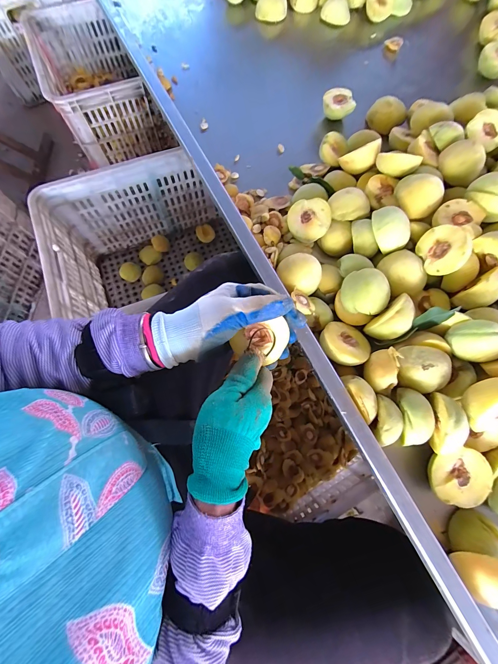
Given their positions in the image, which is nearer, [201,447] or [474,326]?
[201,447]

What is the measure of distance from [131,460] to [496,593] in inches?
15.15

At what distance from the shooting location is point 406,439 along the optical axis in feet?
1.063

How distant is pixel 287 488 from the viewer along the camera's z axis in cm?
51.9

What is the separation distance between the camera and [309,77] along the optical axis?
56.7 cm

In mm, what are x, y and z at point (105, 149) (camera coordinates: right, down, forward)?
(-399, -507, 769)

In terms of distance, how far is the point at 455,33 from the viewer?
0.619m

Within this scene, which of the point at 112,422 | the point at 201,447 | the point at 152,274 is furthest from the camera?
the point at 152,274

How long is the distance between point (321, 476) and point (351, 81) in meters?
0.790

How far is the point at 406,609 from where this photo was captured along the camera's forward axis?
11.91 inches

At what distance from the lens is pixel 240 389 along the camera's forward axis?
0.834 feet

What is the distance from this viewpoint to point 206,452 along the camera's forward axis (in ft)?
0.753

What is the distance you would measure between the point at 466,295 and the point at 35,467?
1.545ft

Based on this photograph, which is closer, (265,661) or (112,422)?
(112,422)

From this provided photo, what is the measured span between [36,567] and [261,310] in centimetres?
22.6

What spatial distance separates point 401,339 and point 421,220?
0.175 meters

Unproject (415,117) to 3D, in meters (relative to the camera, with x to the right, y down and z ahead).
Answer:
(0.280, -0.361, 0.467)

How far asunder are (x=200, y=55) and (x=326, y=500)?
856 millimetres

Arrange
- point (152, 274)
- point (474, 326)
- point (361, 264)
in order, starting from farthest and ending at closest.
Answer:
point (152, 274), point (361, 264), point (474, 326)

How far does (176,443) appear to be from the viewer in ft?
1.214

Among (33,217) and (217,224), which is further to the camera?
(217,224)

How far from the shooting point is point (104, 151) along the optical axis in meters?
0.775

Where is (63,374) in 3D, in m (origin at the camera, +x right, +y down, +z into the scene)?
(-0.182, 0.042, 0.271)
